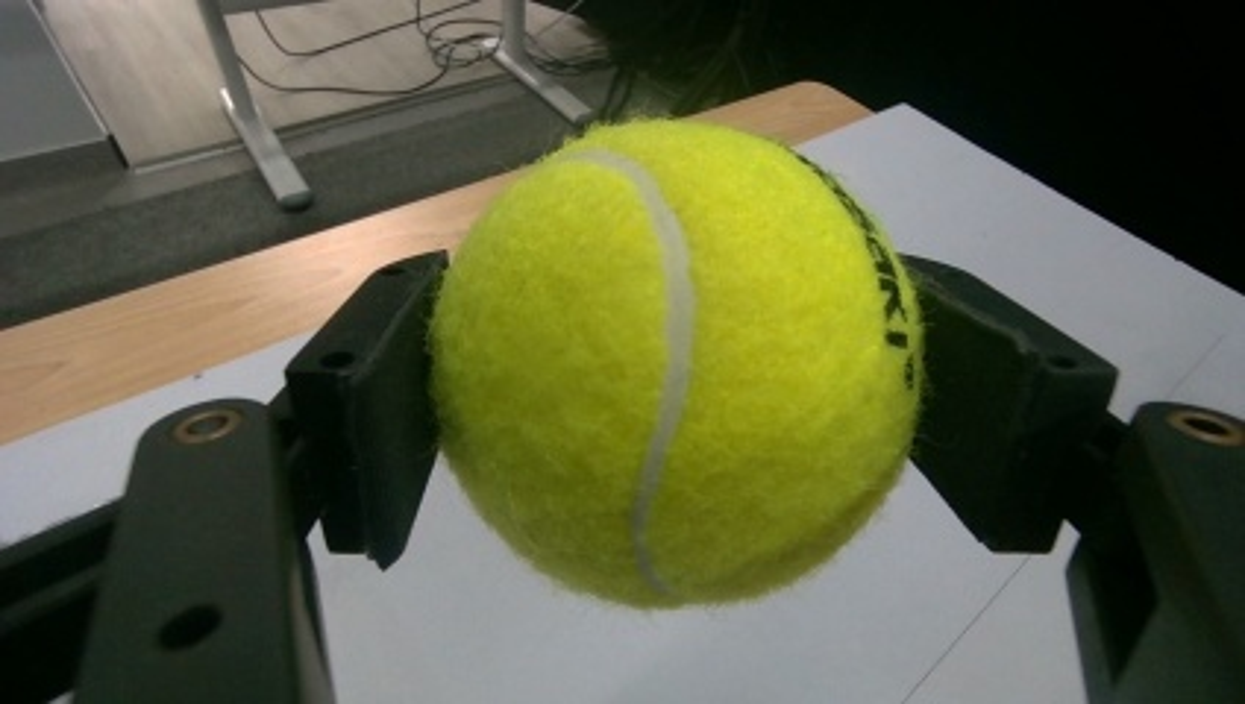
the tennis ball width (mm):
67
